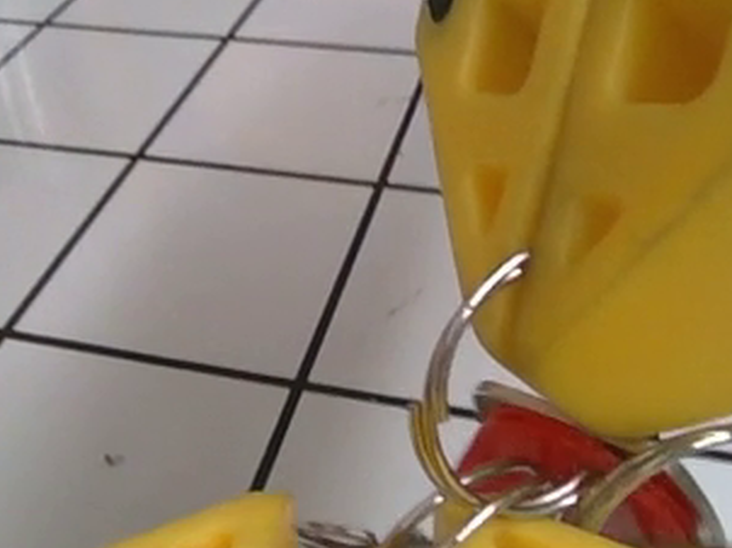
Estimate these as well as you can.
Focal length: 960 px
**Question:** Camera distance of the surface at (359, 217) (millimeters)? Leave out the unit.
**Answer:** 345

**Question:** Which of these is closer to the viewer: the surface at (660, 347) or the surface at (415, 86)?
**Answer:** surface at (660, 347)

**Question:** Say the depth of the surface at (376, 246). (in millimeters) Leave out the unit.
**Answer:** 332

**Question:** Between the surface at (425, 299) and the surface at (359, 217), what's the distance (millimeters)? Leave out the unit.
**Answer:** 49

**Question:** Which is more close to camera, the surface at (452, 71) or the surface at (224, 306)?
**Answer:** surface at (452, 71)

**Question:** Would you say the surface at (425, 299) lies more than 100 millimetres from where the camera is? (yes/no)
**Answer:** Yes.

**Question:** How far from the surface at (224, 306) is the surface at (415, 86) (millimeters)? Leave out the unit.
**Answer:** 149

